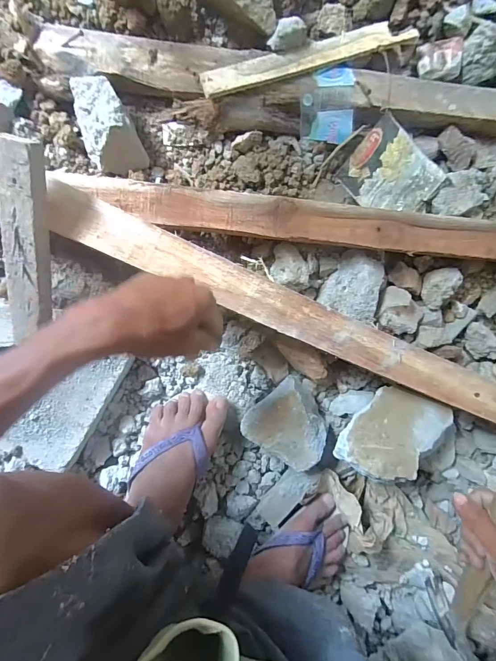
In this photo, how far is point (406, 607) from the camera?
1.867 feet

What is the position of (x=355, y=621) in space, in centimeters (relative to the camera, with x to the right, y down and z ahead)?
(17.2, 46.6, 56.2)

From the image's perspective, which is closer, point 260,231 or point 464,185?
point 260,231

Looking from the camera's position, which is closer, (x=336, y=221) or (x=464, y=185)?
(x=336, y=221)

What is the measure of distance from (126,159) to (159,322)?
1.085 ft

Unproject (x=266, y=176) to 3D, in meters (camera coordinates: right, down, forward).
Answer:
(0.027, -0.226, 0.516)

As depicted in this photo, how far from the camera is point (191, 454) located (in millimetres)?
483

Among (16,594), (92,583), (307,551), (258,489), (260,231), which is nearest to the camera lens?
(16,594)

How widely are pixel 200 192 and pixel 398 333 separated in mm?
350

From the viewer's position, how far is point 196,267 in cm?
41.5

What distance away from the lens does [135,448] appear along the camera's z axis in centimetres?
53.7

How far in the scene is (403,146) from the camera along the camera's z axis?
49.8 centimetres

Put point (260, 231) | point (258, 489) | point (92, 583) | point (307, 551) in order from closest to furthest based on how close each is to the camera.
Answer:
point (92, 583), point (260, 231), point (307, 551), point (258, 489)

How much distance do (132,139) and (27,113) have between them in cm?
14.8

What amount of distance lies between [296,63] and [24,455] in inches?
25.34

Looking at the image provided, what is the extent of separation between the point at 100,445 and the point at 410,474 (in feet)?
1.45

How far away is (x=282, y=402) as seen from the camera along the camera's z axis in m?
0.50

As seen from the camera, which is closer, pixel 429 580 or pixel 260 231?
pixel 260 231

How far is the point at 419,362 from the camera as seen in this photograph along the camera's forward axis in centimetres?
46.0

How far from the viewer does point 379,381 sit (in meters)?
0.56

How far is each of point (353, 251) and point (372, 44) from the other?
275 mm

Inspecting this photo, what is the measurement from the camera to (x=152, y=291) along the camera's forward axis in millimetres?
294

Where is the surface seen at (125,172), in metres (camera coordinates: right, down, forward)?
(-0.178, -0.230, 0.510)
